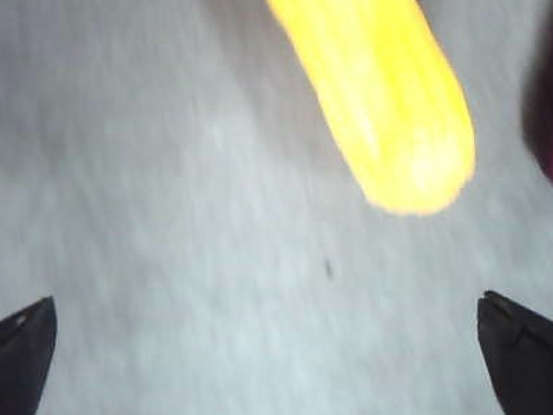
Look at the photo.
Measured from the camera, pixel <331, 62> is eight inches away.
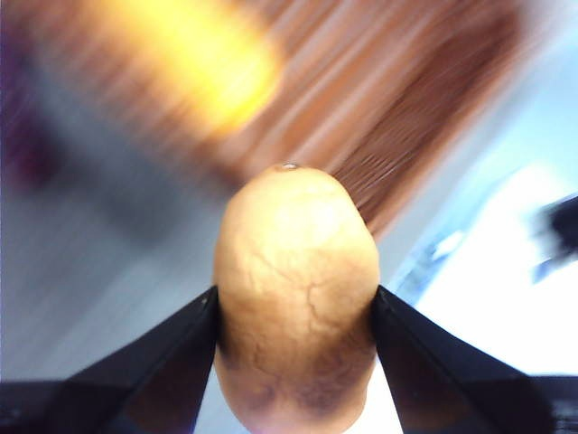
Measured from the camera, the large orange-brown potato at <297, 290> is four inches away.
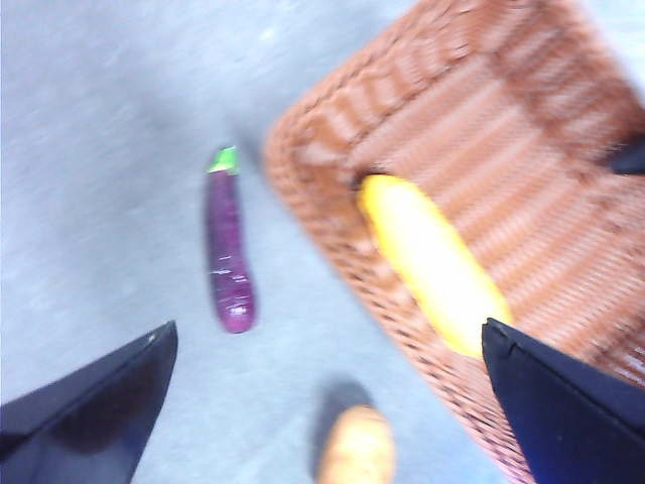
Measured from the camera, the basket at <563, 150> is fifteen inches away.
